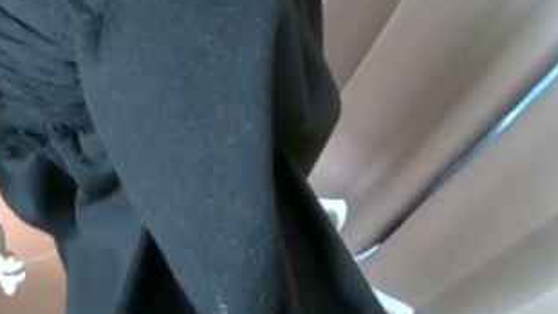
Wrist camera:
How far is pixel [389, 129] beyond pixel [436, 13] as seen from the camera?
21.1 cm
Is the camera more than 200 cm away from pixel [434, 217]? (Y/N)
N
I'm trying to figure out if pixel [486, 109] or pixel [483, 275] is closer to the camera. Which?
Pixel [486, 109]
